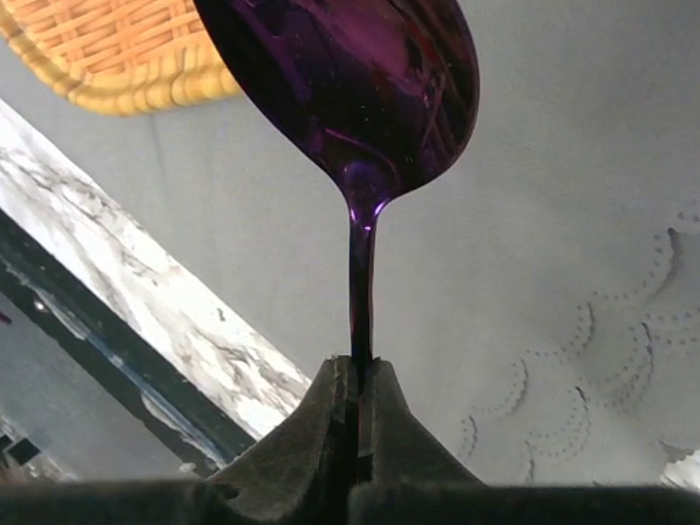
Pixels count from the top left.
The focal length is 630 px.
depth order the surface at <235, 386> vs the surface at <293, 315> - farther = the surface at <235, 386>
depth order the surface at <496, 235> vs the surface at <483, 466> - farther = the surface at <483, 466>
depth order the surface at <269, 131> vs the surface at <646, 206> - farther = the surface at <269, 131>
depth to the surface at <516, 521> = 0.03 meters
